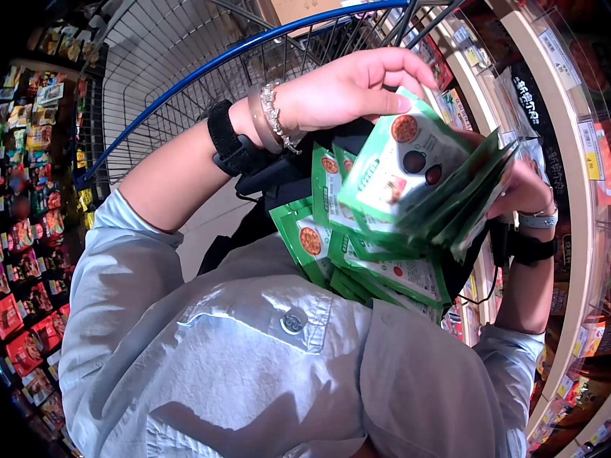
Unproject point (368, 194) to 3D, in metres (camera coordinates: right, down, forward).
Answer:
(0.057, -0.031, 0.206)

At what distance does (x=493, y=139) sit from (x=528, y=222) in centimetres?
14.8

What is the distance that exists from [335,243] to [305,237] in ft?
0.095

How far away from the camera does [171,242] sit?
218 millimetres

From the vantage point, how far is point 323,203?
8.60 inches

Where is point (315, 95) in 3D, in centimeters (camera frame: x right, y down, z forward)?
(0.5, -9.5, 14.8)

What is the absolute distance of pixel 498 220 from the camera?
0.790ft

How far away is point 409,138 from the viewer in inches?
6.93

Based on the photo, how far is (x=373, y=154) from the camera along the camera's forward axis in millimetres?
190

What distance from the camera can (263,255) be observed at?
280mm

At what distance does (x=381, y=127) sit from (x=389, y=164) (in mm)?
34

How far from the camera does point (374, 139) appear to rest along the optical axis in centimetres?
18.4

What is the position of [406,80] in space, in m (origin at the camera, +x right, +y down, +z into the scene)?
(0.080, -0.123, 0.152)

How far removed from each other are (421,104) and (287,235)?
0.520ft

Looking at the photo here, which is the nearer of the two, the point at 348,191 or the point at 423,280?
the point at 348,191

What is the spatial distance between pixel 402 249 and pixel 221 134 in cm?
21.7

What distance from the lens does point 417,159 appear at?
0.189 m

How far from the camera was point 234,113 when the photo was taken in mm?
165

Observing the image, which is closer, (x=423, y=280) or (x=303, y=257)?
(x=303, y=257)

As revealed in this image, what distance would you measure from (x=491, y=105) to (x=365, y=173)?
14.59 inches
